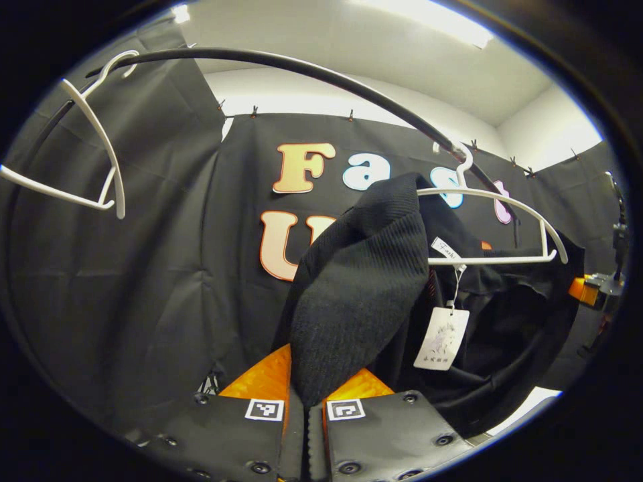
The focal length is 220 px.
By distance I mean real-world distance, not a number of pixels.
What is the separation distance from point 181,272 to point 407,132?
53.96 inches

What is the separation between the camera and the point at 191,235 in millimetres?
801

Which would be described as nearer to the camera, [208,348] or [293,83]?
[208,348]

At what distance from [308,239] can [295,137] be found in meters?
0.642

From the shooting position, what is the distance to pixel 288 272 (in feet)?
2.710

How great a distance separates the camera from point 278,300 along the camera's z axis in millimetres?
809

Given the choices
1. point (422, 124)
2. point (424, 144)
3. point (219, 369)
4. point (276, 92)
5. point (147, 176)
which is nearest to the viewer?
point (422, 124)

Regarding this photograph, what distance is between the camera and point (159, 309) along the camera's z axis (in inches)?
24.08

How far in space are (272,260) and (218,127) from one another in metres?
0.917

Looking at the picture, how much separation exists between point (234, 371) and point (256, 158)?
1206mm

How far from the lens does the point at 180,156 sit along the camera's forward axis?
69.2 centimetres

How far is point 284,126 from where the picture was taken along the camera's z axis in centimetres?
104.0

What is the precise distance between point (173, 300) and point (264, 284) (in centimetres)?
40.3

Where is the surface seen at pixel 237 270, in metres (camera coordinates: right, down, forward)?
(-0.376, 0.149, 0.900)

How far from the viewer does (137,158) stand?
450 millimetres

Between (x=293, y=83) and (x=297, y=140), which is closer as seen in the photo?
(x=297, y=140)

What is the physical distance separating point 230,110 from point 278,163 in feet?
2.321

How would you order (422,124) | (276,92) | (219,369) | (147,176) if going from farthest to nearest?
(276,92), (219,369), (147,176), (422,124)

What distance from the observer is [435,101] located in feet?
3.938

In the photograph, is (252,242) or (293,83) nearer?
(252,242)

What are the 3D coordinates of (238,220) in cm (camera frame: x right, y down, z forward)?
(-38.6, -11.0, 94.6)

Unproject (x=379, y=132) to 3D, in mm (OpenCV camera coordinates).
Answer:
(320, -655, 984)

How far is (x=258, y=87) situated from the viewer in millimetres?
1129
